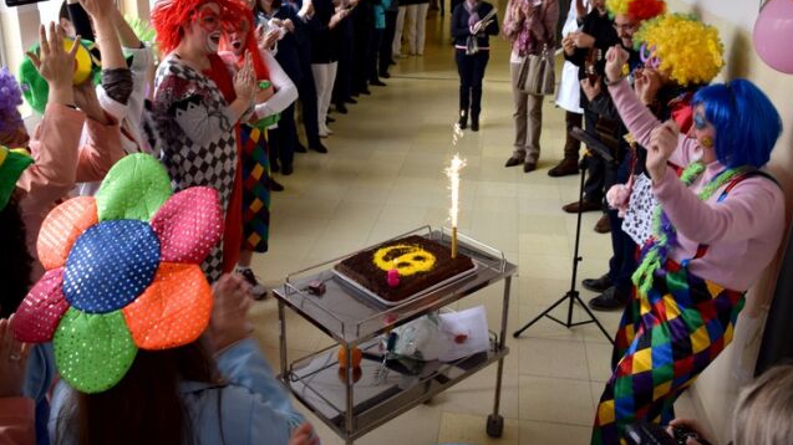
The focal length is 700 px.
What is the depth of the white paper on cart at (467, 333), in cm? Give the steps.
Opposite edges: (460, 310), (470, 356)
Real size ≈ 19.7 cm
Apparent size = √((470 - 460)² + (356 - 310)²) = 47 px
Distance from the camera = focal length × real size / apparent size = 700 × 19.7 / 47 = 293.4 cm
